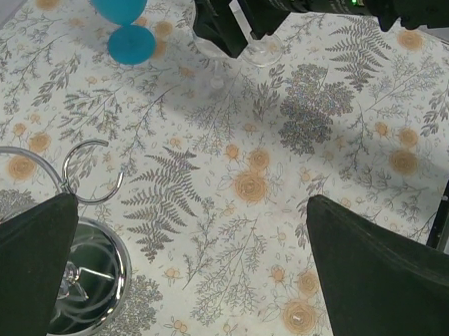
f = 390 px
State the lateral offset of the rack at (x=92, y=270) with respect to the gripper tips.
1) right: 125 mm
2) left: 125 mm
2) left: 125 mm
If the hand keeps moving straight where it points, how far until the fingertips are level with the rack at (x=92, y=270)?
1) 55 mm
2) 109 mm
2) 109 mm
